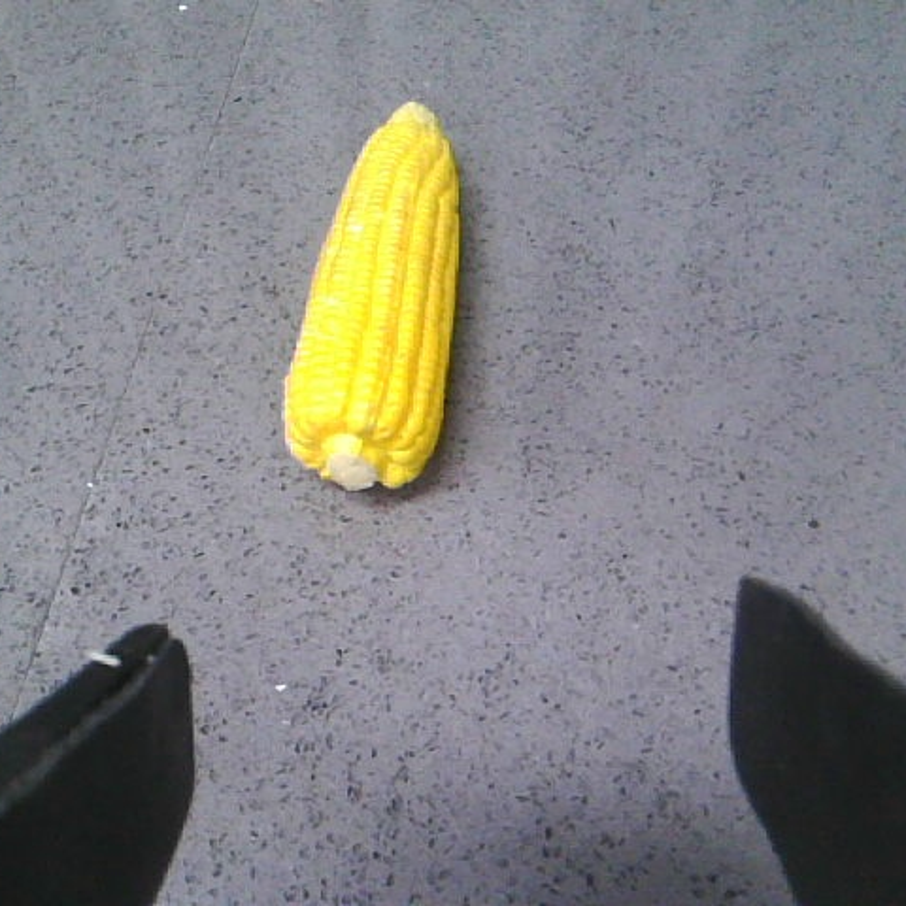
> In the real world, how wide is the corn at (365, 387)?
That'd be about 4.8 cm.
